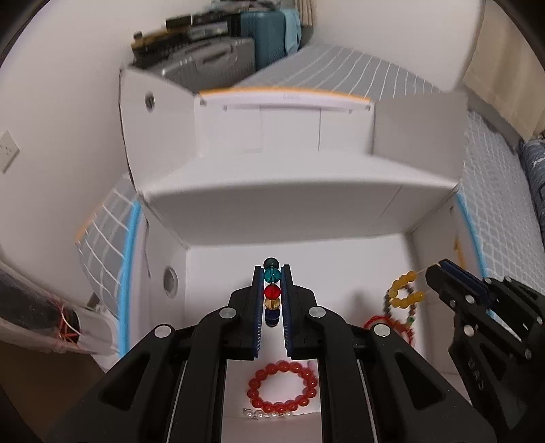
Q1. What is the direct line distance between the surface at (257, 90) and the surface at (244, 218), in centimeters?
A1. Around 25.8 centimeters

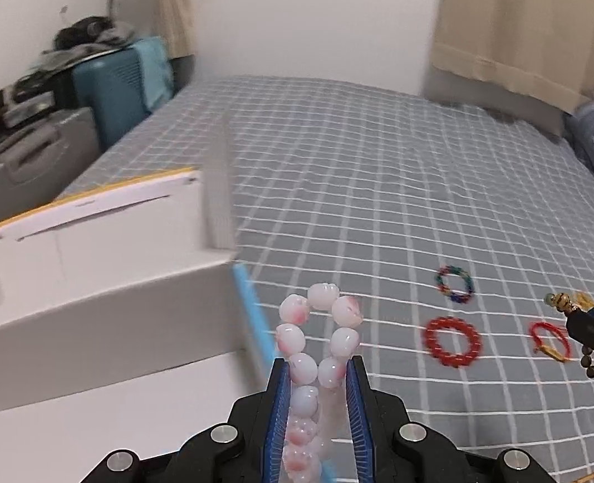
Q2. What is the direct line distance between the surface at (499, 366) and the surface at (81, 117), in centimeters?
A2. Around 99.2 centimeters

